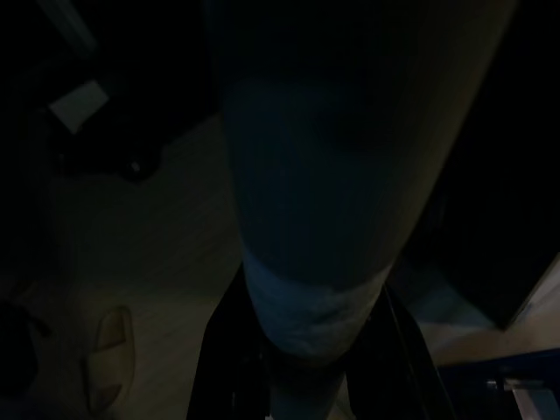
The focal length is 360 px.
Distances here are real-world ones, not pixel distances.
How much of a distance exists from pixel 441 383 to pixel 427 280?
2.851ft

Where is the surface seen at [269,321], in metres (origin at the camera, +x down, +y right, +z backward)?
(0.019, -0.002, -0.062)

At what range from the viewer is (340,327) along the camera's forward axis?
61 millimetres

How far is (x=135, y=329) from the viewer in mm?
981

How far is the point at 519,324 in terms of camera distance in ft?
2.512

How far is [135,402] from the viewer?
85.8 centimetres

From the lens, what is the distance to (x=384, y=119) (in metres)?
0.040

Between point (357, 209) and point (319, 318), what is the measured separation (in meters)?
0.021

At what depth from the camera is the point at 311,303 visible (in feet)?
0.179

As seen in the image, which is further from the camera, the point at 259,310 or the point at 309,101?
the point at 259,310

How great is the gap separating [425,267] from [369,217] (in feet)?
2.953

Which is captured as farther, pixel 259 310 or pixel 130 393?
pixel 130 393

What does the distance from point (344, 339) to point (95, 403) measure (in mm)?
1021

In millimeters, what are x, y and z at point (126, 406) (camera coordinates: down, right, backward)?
(473, -375, -855)

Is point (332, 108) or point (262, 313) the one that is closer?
point (332, 108)

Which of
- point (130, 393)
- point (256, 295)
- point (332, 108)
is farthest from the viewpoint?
point (130, 393)

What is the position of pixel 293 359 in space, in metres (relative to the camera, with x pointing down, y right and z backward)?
(0.028, 0.003, -0.068)

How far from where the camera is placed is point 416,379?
60mm

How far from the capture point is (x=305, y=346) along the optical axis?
64 millimetres

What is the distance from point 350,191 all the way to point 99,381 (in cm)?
103.2

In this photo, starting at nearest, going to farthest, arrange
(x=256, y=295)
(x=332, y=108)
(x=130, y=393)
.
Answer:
(x=332, y=108) → (x=256, y=295) → (x=130, y=393)

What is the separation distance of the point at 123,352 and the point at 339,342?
1.007m

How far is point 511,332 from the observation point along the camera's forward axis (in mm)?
762
